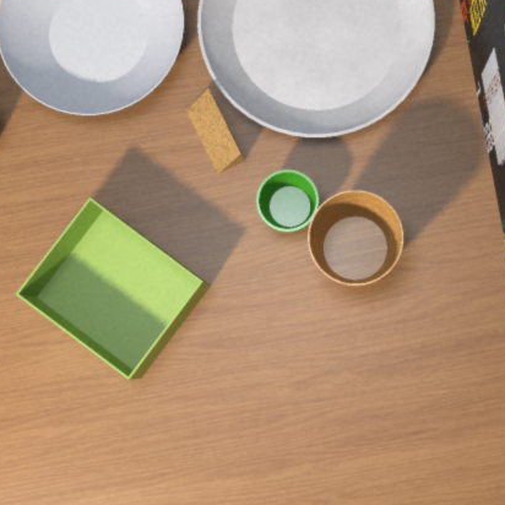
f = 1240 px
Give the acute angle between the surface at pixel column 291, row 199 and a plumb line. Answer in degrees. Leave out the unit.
90
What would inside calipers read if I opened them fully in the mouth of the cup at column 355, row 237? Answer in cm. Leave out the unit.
7.7
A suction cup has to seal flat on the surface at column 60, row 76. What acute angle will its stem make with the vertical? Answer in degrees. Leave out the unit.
40
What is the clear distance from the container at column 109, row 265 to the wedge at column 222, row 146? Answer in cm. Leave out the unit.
8.6
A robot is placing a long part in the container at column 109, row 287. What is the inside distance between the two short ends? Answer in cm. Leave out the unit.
12.0
